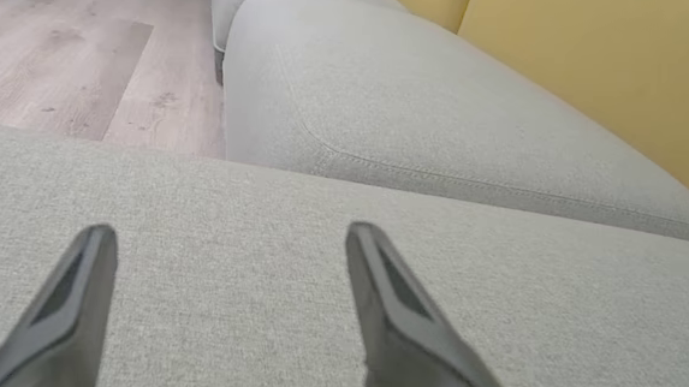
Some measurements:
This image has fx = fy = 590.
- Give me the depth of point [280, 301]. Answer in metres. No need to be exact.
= 0.28
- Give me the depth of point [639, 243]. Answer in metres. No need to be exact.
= 0.52
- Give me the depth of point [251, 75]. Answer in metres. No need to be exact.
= 1.02
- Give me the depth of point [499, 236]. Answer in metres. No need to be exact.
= 0.44
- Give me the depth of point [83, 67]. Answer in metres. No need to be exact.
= 1.59
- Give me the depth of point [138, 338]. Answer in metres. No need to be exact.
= 0.23
